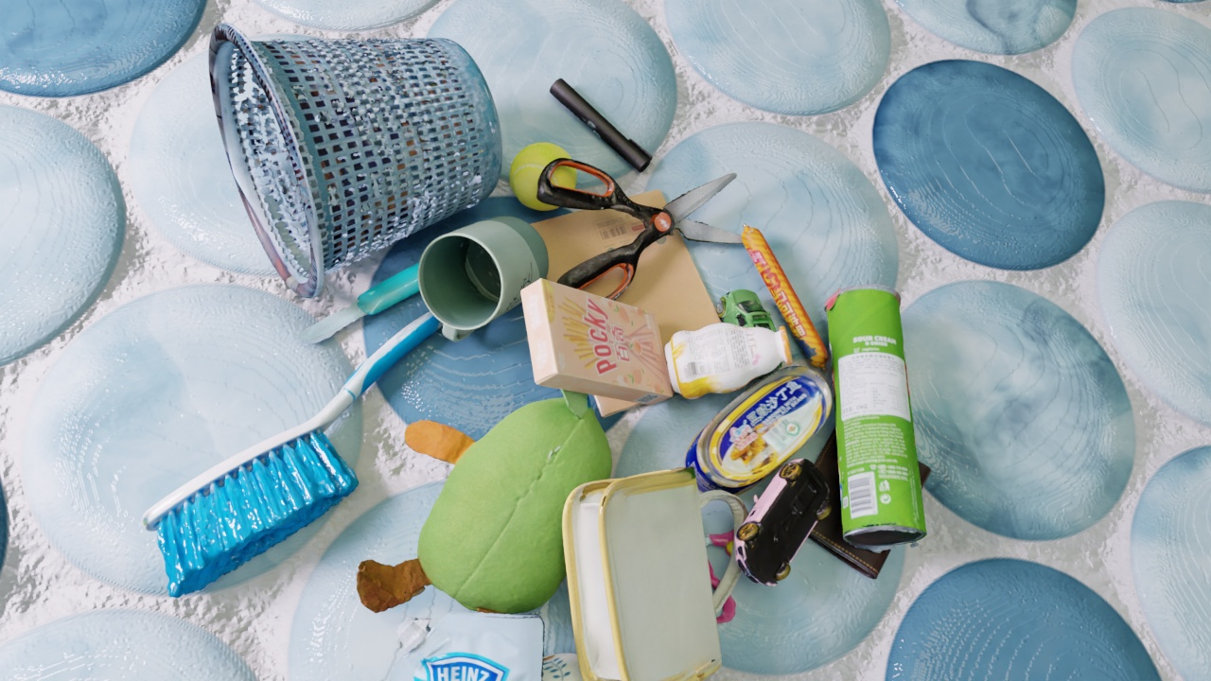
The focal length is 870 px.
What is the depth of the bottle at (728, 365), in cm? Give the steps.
Endpoints: (667, 367), (789, 343)
True size ≈ 11.1 cm
Size in the image = sqrt((789 - 667)^2 + (367 - 343)^2) = 124 px
Distance = focal length * true size / size in the image = 870 * 11.1 / 124 = 77.9 cm
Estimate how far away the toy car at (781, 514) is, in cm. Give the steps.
Endpoints: (817, 468), (746, 576)
True size ≈ 11.0 cm
Size in the image = sqrt((817 - 746)^2 + (576 - 468)^2) = 129 px
Distance = focal length * true size / size in the image = 870 * 11.0 / 129 = 74.2 cm
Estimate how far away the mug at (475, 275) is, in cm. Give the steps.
Endpoints: (424, 302), (542, 238)
True size ≈ 12.0 cm
Size in the image = sqrt((542 - 424)^2 + (302 - 238)^2) = 134 px
Distance = focal length * true size / size in the image = 870 * 12.0 / 134 = 77.9 cm
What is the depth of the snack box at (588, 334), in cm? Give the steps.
Endpoints: (522, 289), (672, 395)
True size ≈ 15.7 cm
Size in the image = sqrt((672 - 522)^2 + (395 - 289)^2) = 184 px
Distance = focal length * true size / size in the image = 870 * 15.7 / 184 = 74.2 cm
